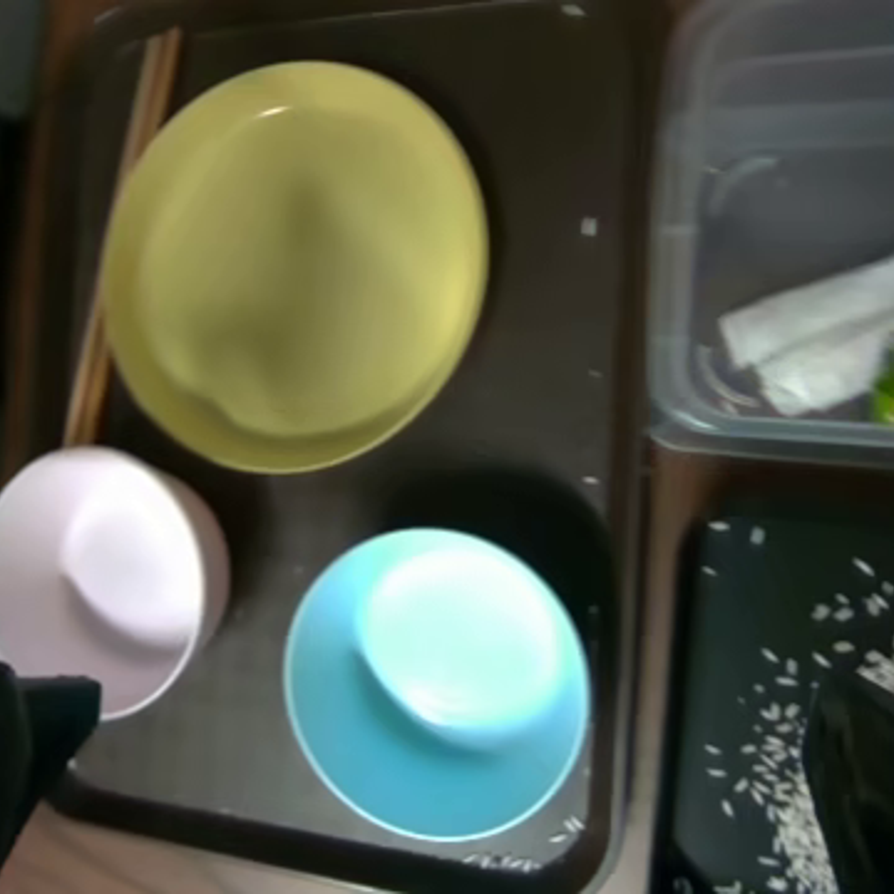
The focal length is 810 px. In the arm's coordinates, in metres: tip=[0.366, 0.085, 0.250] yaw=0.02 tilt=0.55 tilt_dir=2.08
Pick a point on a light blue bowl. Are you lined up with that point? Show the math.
Light blue bowl: at (443, 790)
Spot straight below the gripper: (576, 560)
Error right in the image ≈ -0.052 m
Error up in the image ≈ -0.095 m
Image right, in the arm's axes = (cos(yaw), sin(yaw)) = (cos(0.02), sin(0.02)) = (1.000, 0.020)
Image up, in the arm's axes = (-sin(yaw), cos(yaw)) = (-0.020, 1.000)
Move = error right × image right + error up × image up = -0.052 × (1.000, 0.020) + (-0.095) × (-0.020, 1.000) = (-0.050, -0.096) m
New position = tip + move = (0.366, 0.085) + (-0.050, -0.096) = (0.316, -0.011) m
Distance to move = √((-0.050)² + (-0.096)²) = 0.108 m
Lined up (within 0.02 m)? 0.108 ≥ 0.02, so no
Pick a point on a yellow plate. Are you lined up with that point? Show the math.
Yellow plate: at (299, 237)
Spot straight below the gripper: (576, 560)
Error right in the image ≈ -0.127 m
Error up in the image ≈ 0.148 m
Image right, in the arm's axes = (cos(yaw), sin(yaw)) = (cos(0.02), sin(0.02)) = (1.000, 0.020)
Image up, in the arm's axes = (-sin(yaw), cos(yaw)) = (-0.020, 1.000)
Move = error right × image right + error up × image up = -0.127 × (1.000, 0.020) + 0.148 × (-0.020, 1.000) = (-0.130, 0.145) m
New position = tip + move = (0.366, 0.085) + (-0.130, 0.145) = (0.236, 0.230) m
Distance to move = √((-0.130)² + 0.145²) = 0.195 m
Lined up (within 0.02 m)? 0.195 ≥ 0.02, so no
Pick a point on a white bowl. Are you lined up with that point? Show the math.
White bowl: at (100, 547)
Spot straight below the gripper: (576, 560)
Error right in the image ≈ -0.232 m
Error up in the image ≈ -0.001 m
Image right, in the arm's axes = (cos(yaw), sin(yaw)) = (cos(0.02), sin(0.02)) = (1.000, 0.020)
Image up, in the arm's axes = (-sin(yaw), cos(yaw)) = (-0.020, 1.000)
Move = error right × image right + error up × image up = -0.232 × (1.000, 0.020) + (-0.001) × (-0.020, 1.000) = (-0.232, -0.006) m
New position = tip + move = (0.366, 0.085) + (-0.232, -0.006) = (0.134, 0.079) m
Distance to move = √((-0.232)² + (-0.006)²) = 0.232 m
Lined up (within 0.02 m)? 0.232 ≥ 0.02, so no
